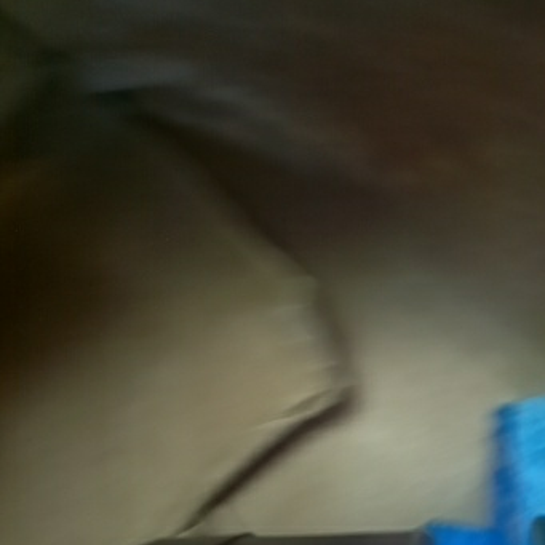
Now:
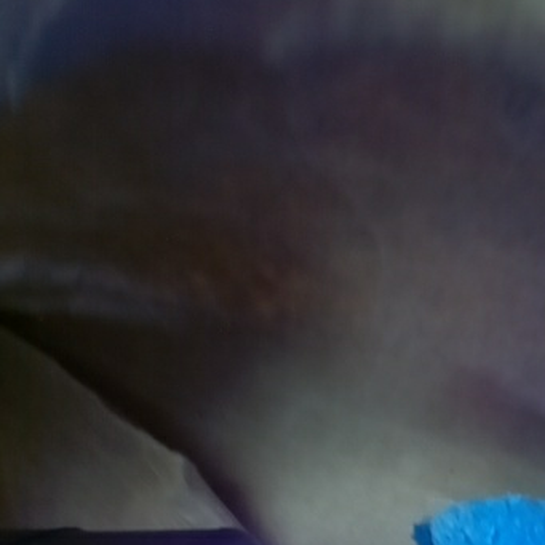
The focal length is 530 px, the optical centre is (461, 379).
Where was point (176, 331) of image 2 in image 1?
[317, 177]
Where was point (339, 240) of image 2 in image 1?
[503, 129]
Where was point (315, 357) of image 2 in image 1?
[439, 236]
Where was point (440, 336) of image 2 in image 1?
out of view
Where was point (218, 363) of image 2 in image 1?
[348, 217]
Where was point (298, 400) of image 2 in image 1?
[412, 271]
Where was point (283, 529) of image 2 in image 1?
[368, 381]
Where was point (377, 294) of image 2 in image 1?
[518, 193]
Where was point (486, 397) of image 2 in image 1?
out of view
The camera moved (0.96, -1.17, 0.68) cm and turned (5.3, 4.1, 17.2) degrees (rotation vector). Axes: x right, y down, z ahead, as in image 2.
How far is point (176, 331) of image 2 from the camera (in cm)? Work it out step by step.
Match in image 1: (317, 177)
Lens distortion: too large to triangulate
Depth by eye ~ 11.1 cm
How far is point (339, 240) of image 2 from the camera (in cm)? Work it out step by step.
Match in image 1: (503, 129)
Lens distortion: small
With the camera's turn undone = (503, 129) rotated by (-5.3, -4.1, -17.2) degrees = (399, 190)
Parallax in x = 399 - 339 = 60 px
Pixels from centre = 399 - 461 = -62 px
Depth = (focal length * move right - pixels from centre * move ahead) / parallax = (530 * 0.96 - (-62) * 0.68) / 60 = (508.8 - (-42.16)) / 60 = 550.96 / 60 = 9.2 cm
